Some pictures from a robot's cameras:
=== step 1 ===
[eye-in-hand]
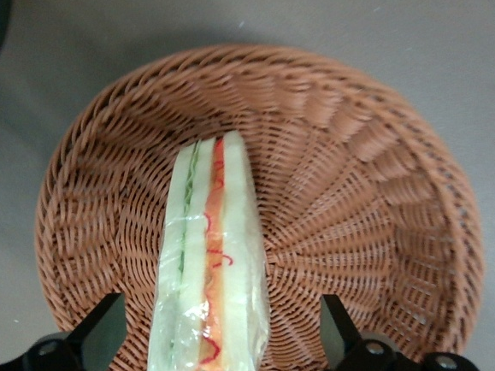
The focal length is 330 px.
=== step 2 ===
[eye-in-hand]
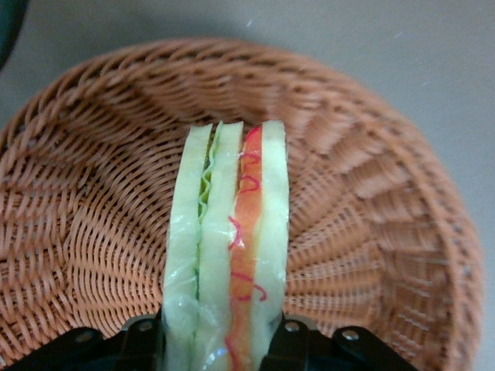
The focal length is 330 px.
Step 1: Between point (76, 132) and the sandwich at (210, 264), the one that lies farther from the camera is point (76, 132).
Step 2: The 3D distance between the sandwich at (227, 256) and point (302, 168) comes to 9.4cm.
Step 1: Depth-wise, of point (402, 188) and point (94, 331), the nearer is point (94, 331).
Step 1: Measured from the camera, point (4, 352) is 33.4cm away.
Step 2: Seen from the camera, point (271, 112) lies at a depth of 18.3cm.
